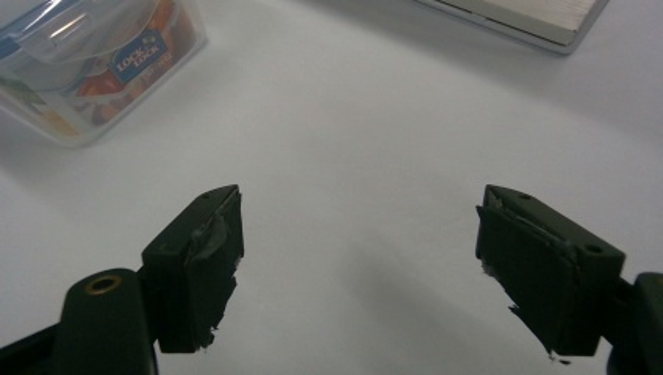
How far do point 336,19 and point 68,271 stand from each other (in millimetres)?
214

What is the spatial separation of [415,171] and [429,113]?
39 millimetres

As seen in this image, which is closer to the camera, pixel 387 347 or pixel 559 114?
pixel 387 347

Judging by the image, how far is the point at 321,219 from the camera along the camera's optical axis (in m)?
0.160

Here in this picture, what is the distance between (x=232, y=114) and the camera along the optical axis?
19.7 centimetres

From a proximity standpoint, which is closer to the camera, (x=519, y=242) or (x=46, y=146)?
(x=519, y=242)

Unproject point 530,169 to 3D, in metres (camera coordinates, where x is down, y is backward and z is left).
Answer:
(-0.009, -0.166, -0.098)

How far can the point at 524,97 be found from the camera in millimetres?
189

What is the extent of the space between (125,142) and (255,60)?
0.304 feet

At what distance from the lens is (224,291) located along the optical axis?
0.271ft

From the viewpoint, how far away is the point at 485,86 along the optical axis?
195 millimetres

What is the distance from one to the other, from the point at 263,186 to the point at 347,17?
13.9cm

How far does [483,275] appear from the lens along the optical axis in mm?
142

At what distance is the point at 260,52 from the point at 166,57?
0.058 meters

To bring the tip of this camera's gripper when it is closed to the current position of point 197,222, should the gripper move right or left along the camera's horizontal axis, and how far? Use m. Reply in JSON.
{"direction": "left", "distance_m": 0.039}

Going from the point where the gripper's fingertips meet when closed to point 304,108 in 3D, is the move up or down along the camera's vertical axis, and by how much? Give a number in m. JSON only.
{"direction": "up", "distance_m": 0.052}

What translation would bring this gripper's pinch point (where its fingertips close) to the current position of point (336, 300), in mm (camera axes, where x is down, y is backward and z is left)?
(41, -29, 6)

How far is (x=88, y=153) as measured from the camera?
0.189m

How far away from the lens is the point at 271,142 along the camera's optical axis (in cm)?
18.5

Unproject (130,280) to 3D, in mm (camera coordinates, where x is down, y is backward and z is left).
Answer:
(18, -65, 39)

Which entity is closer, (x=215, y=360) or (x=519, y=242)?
(x=519, y=242)

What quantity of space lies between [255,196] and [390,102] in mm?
92

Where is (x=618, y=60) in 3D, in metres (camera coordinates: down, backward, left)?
(-0.075, -0.199, -0.170)

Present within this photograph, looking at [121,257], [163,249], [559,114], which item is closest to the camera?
[163,249]

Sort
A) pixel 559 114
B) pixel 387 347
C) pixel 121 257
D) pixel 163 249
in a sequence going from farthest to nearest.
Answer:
pixel 559 114 > pixel 121 257 > pixel 387 347 > pixel 163 249

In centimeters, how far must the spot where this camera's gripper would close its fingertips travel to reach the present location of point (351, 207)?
5.0

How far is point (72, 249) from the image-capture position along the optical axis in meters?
0.161
